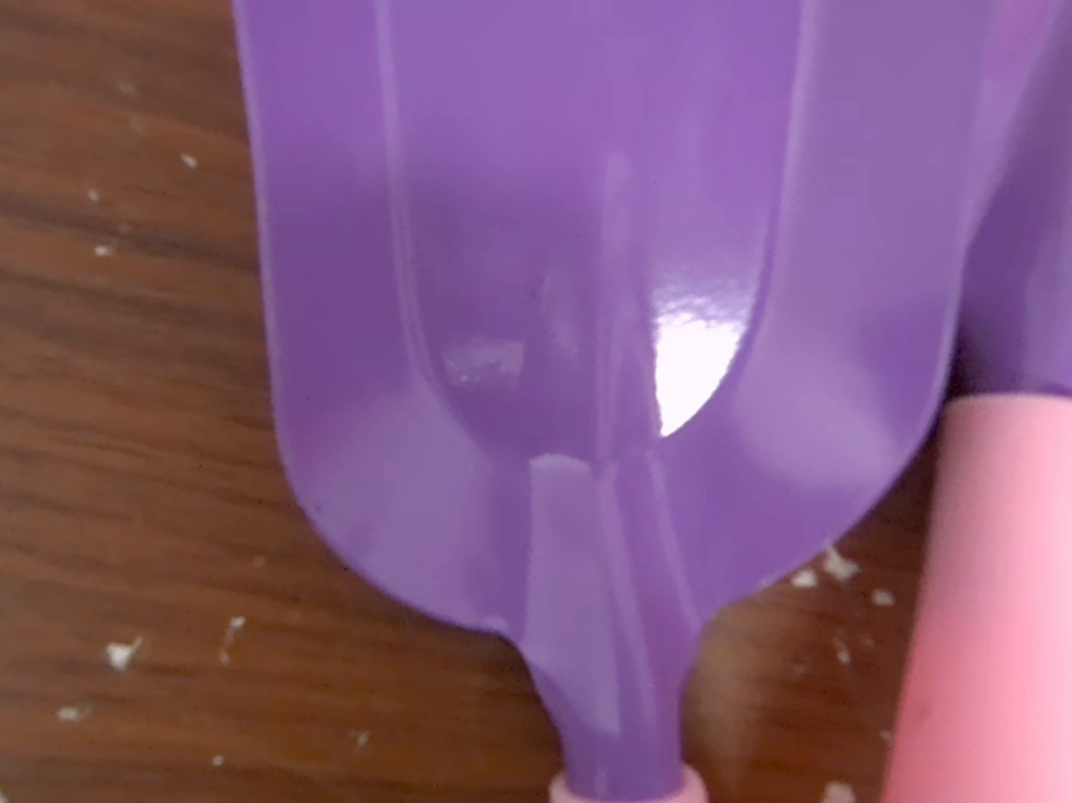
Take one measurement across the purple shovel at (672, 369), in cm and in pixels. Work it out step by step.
Real size ~ 6.8 cm
Endpoints: (272, 365), (943, 372)
Apparent size = sqrt((943 - 272)**2 + (372 - 365)**2) = 671 px
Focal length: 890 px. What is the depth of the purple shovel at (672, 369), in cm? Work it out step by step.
Distance from the camera = focal length * real size / apparent size = 890 * 6.8 / 671 = 9.0 cm
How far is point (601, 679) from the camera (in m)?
0.096
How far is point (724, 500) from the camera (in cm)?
9.7
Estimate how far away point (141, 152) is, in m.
0.093
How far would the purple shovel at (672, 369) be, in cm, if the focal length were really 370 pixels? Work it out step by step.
Distance from the camera = focal length * real size / apparent size = 370 * 6.8 / 671 = 3.7 cm
